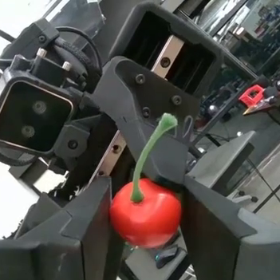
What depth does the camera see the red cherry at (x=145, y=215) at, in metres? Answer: Approx. 0.087 m
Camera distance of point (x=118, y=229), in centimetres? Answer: Approx. 9.2 cm
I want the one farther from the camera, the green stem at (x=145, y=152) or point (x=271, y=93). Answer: Point (x=271, y=93)
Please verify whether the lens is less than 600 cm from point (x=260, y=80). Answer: Yes
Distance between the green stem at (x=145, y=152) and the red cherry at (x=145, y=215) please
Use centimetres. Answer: Approx. 2.2 cm
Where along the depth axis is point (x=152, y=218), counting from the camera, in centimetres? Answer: Approx. 8.7 cm
